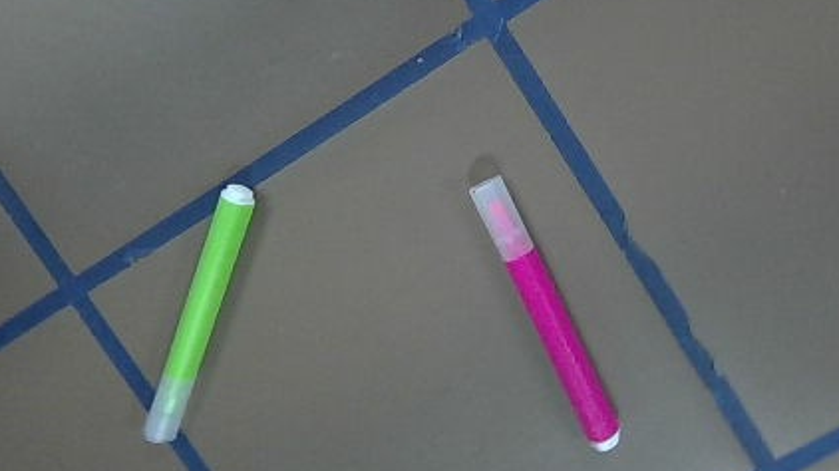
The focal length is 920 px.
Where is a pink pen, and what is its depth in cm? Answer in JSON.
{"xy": [597, 416], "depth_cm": 41.4}
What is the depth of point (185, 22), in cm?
41.2
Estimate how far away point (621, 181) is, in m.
0.401
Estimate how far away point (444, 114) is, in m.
0.405
